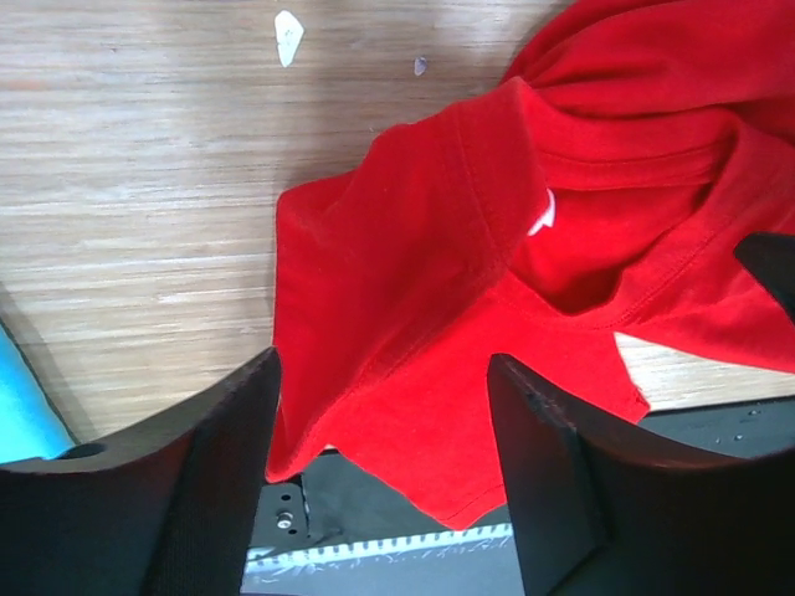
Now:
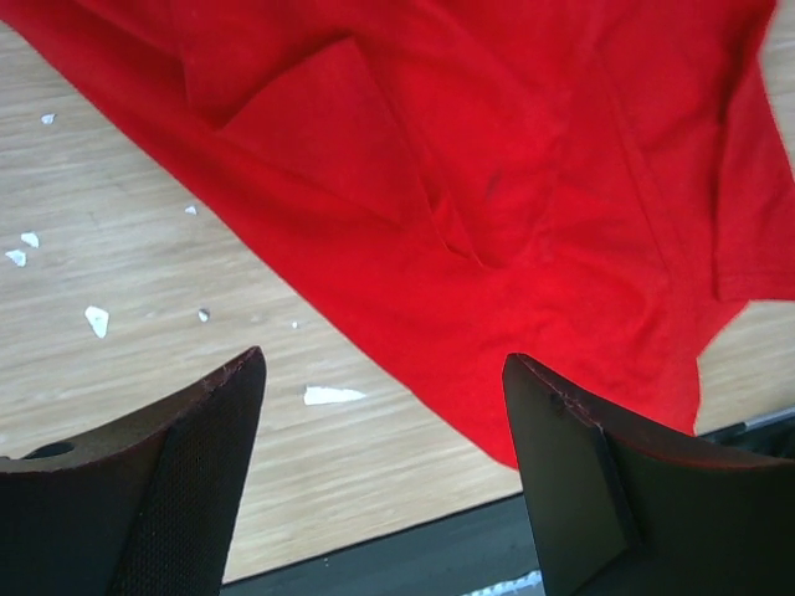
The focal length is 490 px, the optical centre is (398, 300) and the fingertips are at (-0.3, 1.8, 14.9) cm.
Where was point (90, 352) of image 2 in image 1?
[266, 86]
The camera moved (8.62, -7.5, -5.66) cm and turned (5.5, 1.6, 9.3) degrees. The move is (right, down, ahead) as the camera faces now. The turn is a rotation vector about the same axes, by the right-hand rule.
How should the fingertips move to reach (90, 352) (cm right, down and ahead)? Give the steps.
Same point in image 1: (266, 86)
Lens distortion: small
Corrected for the turn = (266, 86) rotated by (-5.5, -1.6, -9.3) degrees = (228, 162)
Shift in y = 162 − 352 = -190 px
Pixels from centre = 162 − 300 = -138 px
Depth = (focal length × move down − pixels from centre × move ahead) ÷ shift = (490 × (-7.5) − (-138) × (-5.66)) ÷ (-190) = (-3675 − 781.08) ÷ (-190) = -4456.08 ÷ (-190) = 23.5 cm
Right of the camera ≈ -15.0 cm
Down from the camera ≈ 2.5 cm
Offset = (right, down, depth) − fingertips = (-15.0, 2.5, 23.5) − (-0.3, 1.8, 14.9) = (-14.7, 0.7, 8.6) cm
Between the fingers? no
